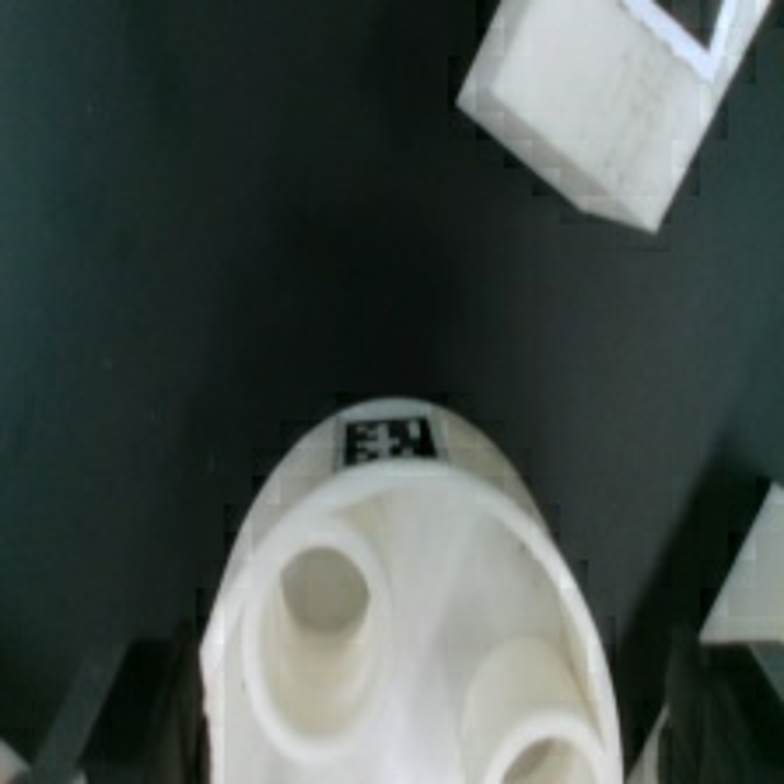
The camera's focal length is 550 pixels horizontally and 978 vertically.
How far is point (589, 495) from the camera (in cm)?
15.0
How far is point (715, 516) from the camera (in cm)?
15.4
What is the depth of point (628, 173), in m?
0.10
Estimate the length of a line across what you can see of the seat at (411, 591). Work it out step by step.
True size ≈ 7.8 cm
Edges: (218, 591), (579, 591)
Apparent size = 579 - 218 = 361 px
